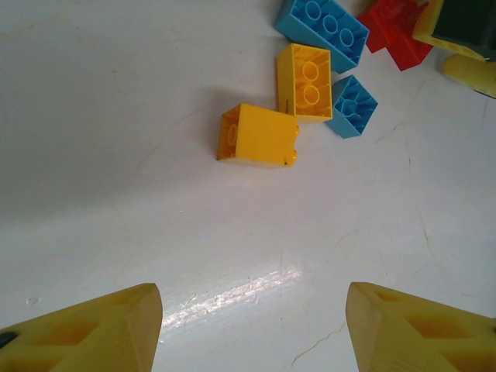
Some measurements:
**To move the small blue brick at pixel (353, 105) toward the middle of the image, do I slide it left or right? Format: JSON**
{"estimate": "left"}

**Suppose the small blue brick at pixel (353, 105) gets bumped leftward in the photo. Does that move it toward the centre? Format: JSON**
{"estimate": "yes"}

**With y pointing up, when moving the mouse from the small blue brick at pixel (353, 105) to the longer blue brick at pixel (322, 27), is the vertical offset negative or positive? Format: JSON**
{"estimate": "positive"}

